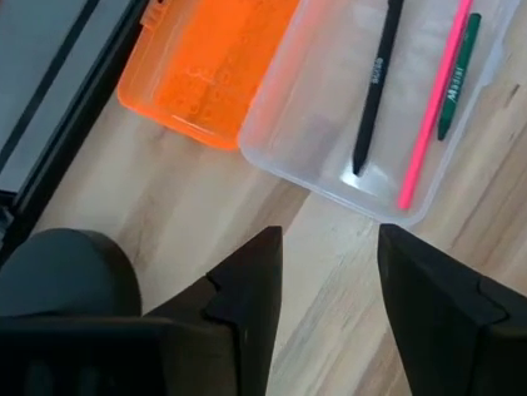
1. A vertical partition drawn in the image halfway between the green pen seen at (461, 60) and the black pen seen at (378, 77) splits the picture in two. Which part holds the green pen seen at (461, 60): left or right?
right
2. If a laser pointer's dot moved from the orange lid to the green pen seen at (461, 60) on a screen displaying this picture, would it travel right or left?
right
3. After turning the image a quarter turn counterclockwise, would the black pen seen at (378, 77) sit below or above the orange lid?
above
